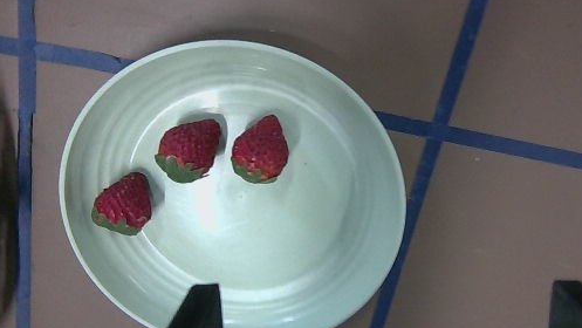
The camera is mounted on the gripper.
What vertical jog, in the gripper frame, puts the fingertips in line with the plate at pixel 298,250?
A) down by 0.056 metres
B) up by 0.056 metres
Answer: A)
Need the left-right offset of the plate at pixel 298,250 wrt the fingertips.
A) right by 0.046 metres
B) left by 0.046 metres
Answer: B)
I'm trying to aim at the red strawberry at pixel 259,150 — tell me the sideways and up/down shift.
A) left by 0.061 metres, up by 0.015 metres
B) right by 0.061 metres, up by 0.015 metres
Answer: A)
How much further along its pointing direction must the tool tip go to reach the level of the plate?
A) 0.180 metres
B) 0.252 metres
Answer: A)
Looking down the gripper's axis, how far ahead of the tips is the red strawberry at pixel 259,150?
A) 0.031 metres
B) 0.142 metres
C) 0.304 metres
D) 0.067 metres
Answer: B)
